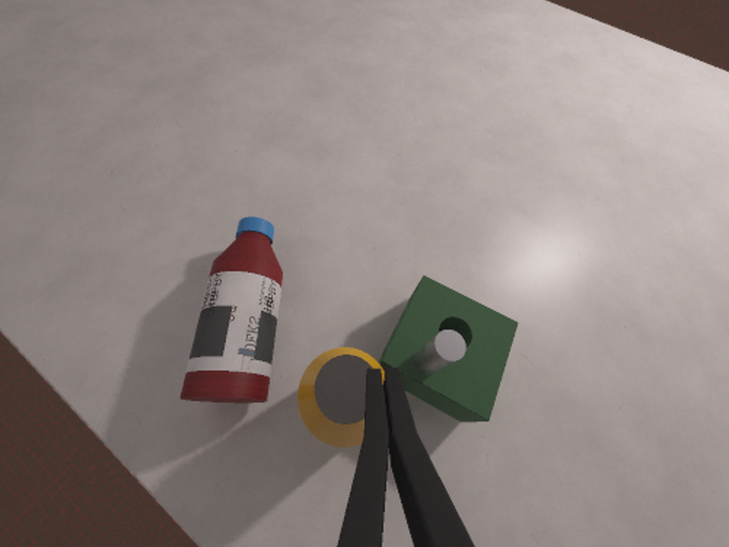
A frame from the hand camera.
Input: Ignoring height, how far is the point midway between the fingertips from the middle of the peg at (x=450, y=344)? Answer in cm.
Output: 4.7
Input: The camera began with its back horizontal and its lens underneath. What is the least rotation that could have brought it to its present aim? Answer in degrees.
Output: 26
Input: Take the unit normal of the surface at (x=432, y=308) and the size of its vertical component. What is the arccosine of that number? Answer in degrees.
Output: 0
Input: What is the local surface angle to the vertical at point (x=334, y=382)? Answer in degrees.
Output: 90
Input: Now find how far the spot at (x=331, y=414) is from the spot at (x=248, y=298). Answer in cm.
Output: 10.8
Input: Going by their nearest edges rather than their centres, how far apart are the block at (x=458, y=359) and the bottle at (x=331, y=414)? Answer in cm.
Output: 0.8
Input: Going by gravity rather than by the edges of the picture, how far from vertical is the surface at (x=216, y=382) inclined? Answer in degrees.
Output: 87
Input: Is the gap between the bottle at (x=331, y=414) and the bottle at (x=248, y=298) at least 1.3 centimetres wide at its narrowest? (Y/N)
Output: Y
